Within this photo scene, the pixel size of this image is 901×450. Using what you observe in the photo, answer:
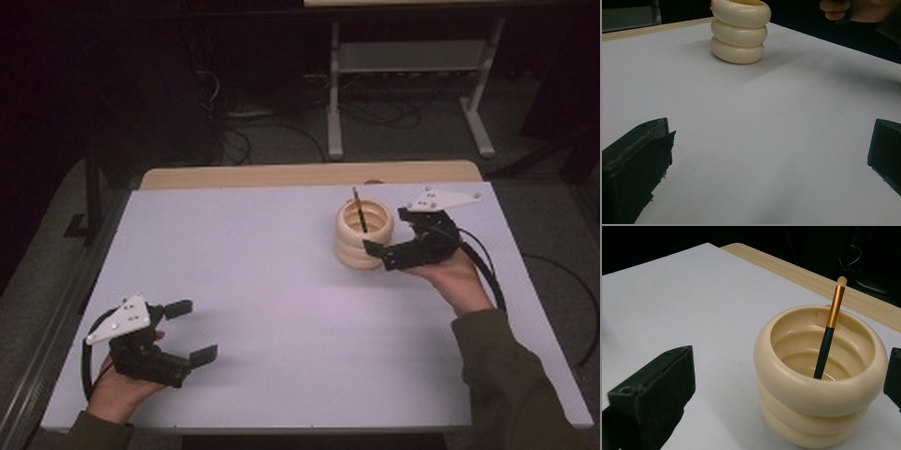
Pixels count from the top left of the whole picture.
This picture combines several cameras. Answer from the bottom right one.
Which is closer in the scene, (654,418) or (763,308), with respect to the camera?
(654,418)

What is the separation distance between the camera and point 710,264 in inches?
18.92

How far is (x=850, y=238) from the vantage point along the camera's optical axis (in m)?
1.300

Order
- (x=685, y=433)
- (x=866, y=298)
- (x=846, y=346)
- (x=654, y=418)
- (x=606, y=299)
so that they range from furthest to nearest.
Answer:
(x=606, y=299) → (x=866, y=298) → (x=685, y=433) → (x=846, y=346) → (x=654, y=418)

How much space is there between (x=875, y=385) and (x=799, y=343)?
0.294 ft

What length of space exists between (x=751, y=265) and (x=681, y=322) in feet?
0.713

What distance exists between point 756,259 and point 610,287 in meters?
0.332

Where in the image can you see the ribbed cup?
(822, 380)

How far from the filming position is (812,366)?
22.5cm

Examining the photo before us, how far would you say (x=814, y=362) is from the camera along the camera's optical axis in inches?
8.74

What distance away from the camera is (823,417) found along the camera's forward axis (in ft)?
0.468

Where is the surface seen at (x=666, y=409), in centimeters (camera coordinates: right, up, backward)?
(-2.8, -2.4, -7.0)

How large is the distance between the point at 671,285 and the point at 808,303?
0.277 metres

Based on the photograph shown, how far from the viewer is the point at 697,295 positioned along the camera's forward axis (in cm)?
39.1

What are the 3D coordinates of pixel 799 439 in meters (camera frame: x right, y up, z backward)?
(0.042, -0.088, -0.173)

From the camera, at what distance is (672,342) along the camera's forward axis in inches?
12.06

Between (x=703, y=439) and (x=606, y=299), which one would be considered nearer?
(x=703, y=439)

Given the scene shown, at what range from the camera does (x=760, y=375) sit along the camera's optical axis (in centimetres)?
15.4
